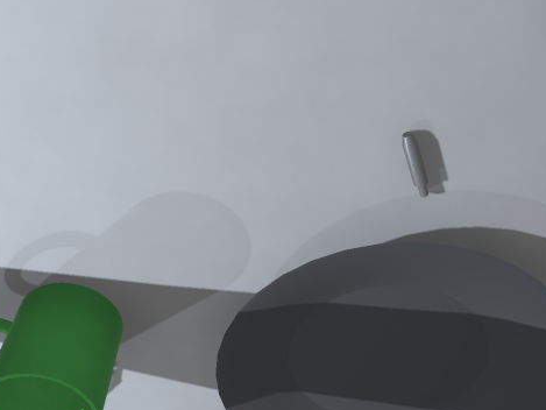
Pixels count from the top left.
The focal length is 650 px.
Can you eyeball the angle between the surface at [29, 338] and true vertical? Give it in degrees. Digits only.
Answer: 0
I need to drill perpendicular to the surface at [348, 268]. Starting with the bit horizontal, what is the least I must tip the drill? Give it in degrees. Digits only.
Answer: 66
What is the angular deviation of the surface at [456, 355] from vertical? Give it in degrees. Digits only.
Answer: 90
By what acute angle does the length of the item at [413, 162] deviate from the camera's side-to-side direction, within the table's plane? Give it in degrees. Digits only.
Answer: 71
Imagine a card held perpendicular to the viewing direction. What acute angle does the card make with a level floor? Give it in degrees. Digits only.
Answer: 36
